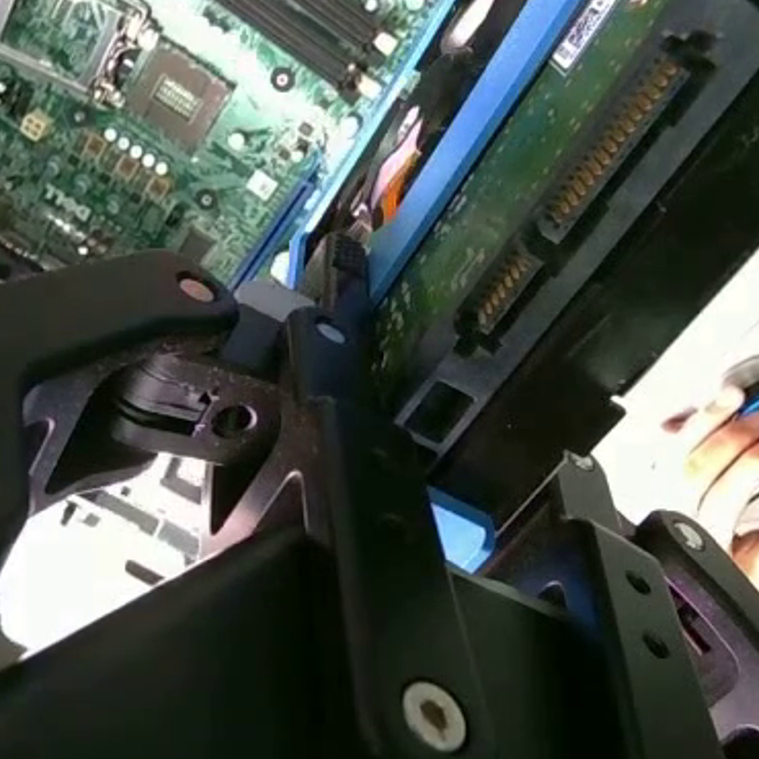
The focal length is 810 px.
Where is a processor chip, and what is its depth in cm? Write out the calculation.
Position in the image: (179, 97)
Edge pixels: (140, 71), (214, 119)
Span in pixels = √((214 - 140)² + (119 - 71)²) = 88 px
Physical span ≈ 4.1 cm
Distance = focal length · physical span / span in pixels = 810 · 4.1 / 88 = 37.7 cm
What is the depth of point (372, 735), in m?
0.061
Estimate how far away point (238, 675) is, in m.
0.068
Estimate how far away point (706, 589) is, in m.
0.114
